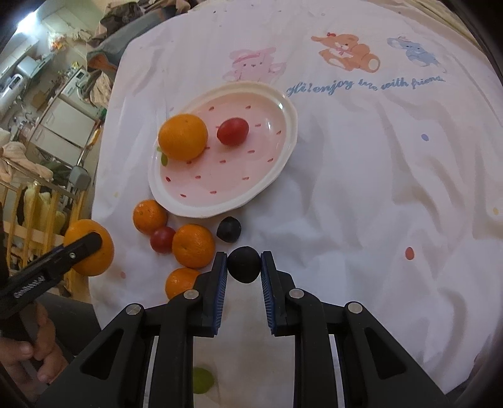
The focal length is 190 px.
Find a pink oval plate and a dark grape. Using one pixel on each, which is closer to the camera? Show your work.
Pink oval plate: at (267, 175), depth ≈ 17.7 cm
Dark grape: at (243, 263), depth ≈ 11.4 cm
Depths: 11.4 < 17.7
Closer: dark grape
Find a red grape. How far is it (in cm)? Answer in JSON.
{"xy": [232, 131], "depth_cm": 20.9}
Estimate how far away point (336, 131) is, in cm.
17.8
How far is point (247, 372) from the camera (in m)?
0.124
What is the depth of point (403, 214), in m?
0.129
